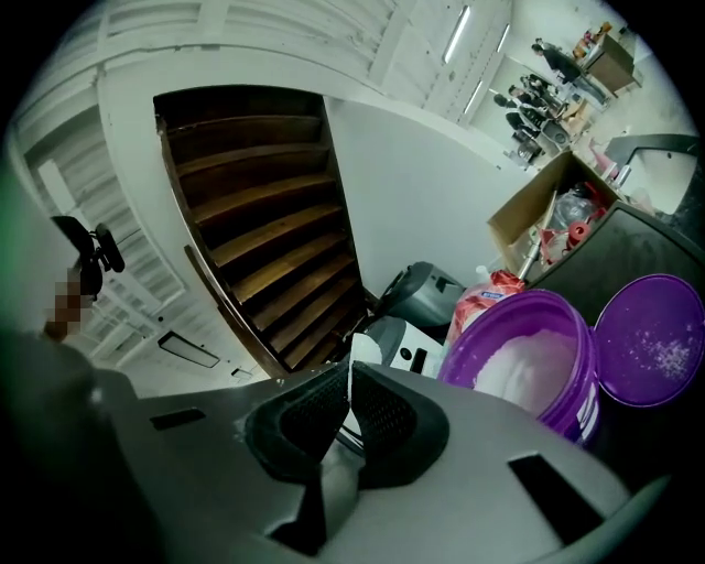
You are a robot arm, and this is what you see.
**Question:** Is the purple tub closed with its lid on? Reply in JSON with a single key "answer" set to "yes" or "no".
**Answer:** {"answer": "no"}

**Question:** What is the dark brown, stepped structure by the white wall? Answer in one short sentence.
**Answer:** It is a wooden staircase.

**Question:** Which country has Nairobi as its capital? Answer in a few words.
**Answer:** Kenya

**Question:** What distance is there between the spot at (413, 388) and the purple tub at (498, 336)? Tell me briefly.
**Answer:** Around 21 cm, point to point.

**Question:** In this photo, does the spot at (498, 315) lie less than 30 cm from the point the shot was taken from?
**Answer:** yes

**Question:** What's the range from the camera to the purple tub at (498, 336)? Tell me briefly.
**Answer:** The purple tub at (498, 336) sits about 18 cm away.

**Question:** Could you estimate how far the spot at (292, 345) is from the camera? Tell me briefly.
**Answer:** Roughly 146 cm.

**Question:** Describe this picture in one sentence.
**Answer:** A fisheye view from a gripper shows dark wooden stairs against a white wall, an open purple tub of white material, a cardboard box of odds and ends, and people in the background of a large white room.

